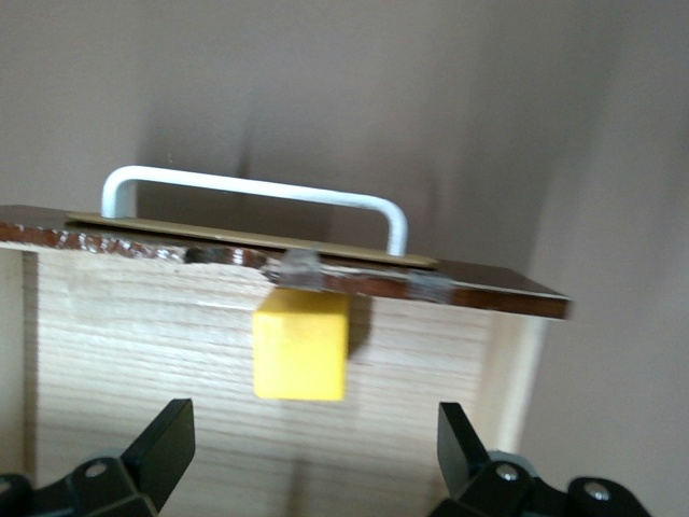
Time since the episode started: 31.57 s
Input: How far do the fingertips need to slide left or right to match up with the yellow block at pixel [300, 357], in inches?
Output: Left: 0.5 inches
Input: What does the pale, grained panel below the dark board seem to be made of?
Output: Light-coloured wood
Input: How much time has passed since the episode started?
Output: 31.57 s
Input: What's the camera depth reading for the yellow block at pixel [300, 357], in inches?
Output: 8.7 inches
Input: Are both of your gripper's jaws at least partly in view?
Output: Yes, both are visible
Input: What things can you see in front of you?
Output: A pale handle, a dark-topped wooden structure, a yellow block, grey tape, a wall and black gripper jaws
